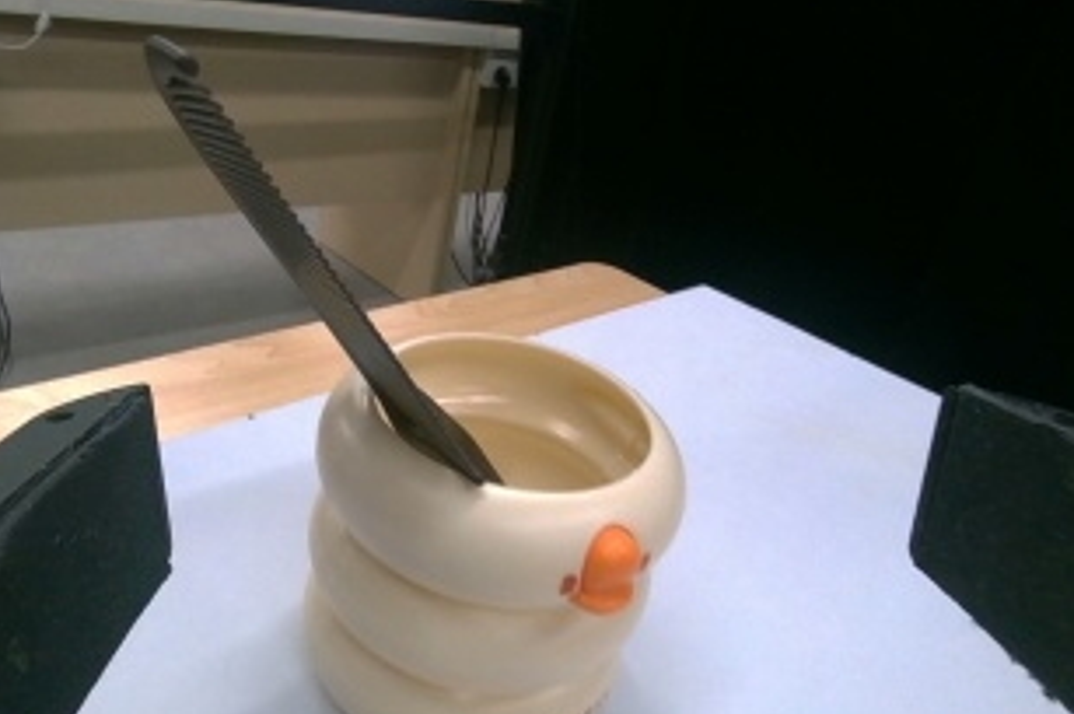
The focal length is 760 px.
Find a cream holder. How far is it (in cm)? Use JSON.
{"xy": [495, 547], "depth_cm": 17.6}
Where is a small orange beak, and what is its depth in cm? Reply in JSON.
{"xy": [606, 568], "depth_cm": 17.7}
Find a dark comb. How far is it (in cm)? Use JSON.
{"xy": [302, 260], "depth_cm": 15.1}
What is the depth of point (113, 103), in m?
1.33
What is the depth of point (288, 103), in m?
1.55
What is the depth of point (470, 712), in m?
0.21
